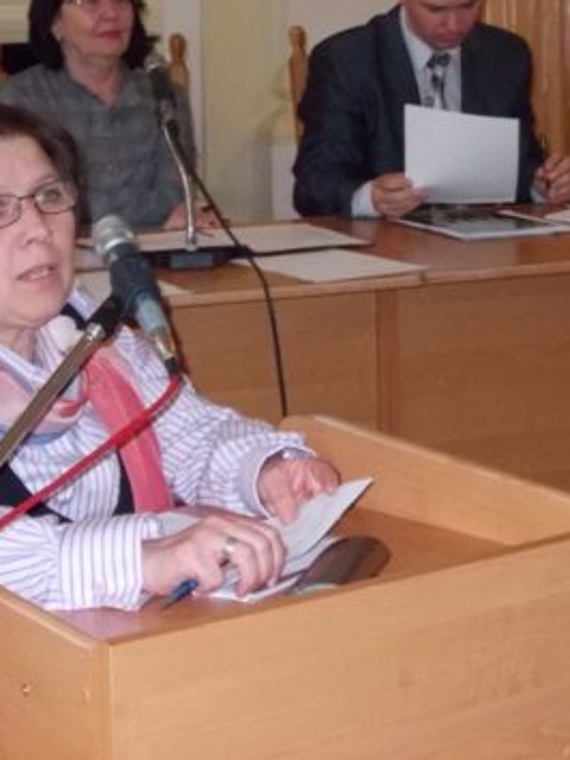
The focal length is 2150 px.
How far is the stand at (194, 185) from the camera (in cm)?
370.2
